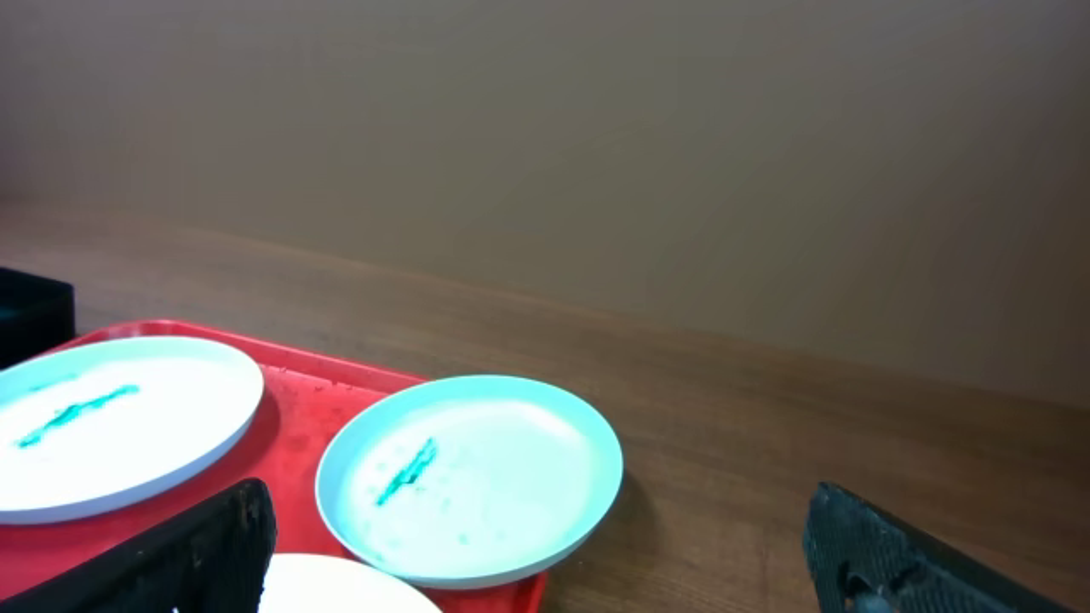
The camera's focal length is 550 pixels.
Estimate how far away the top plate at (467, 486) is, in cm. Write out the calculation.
Physical size ≈ 17.7 cm
Edges: (321, 511), (620, 452)
Size in the image = √((620 - 321)² + (511 - 452)²) = 305 px
Depth = focal length · physical size / size in the image = 550 · 17.7 / 305 = 31.9 cm
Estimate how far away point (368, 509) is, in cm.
32.0
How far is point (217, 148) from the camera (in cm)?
68.7
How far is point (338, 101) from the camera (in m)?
0.62
